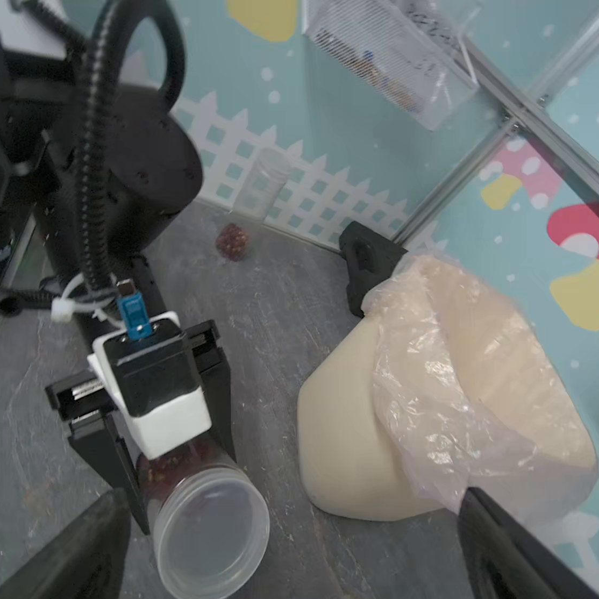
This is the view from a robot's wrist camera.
What distance is the lid at (212, 539) from the robot's fingertips in centimeters? Digits only.
=> 9.8
